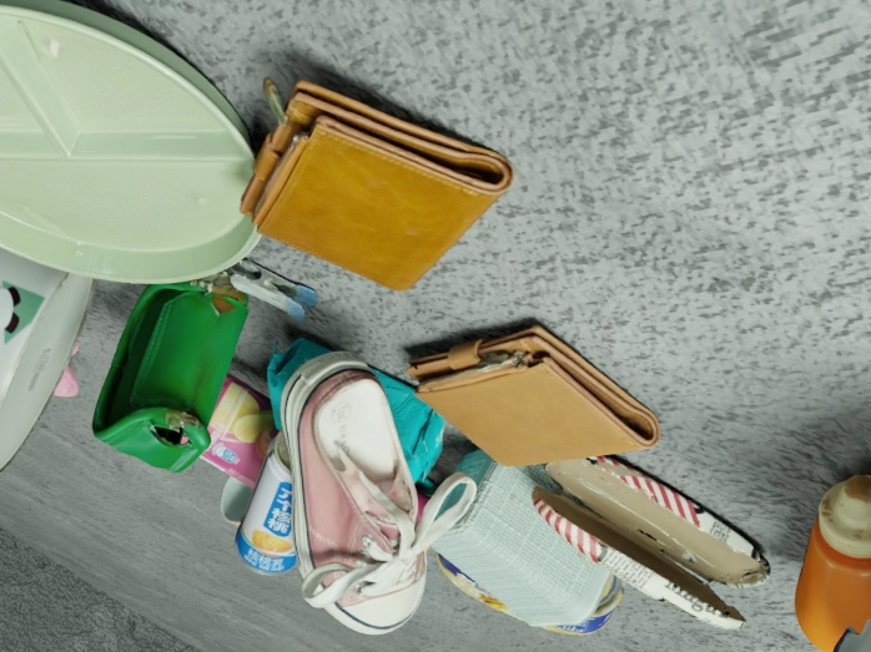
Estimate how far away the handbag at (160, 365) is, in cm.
78.9
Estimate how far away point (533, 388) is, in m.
0.67
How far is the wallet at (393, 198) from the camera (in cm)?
55.8
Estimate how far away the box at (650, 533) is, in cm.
74.6
